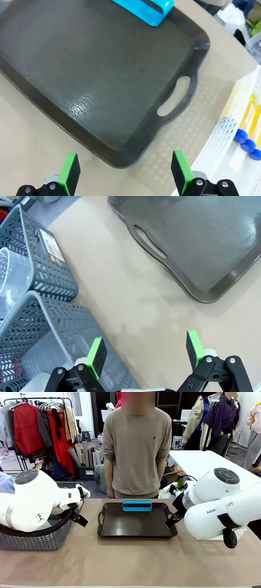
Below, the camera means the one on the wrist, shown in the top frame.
Please estimate how far point (15, 152) lies from the blue four-hole rack at (135, 2). Give it in cm. Format: JSON
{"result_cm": 31.7}
What's the distance to the dark tray at (89, 69) from the camera position, in cm? Format: JSON
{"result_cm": 26.3}
How far does point (15, 152) lie from the point of view of this shot, in cm? Format: JSON
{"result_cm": 21.8}
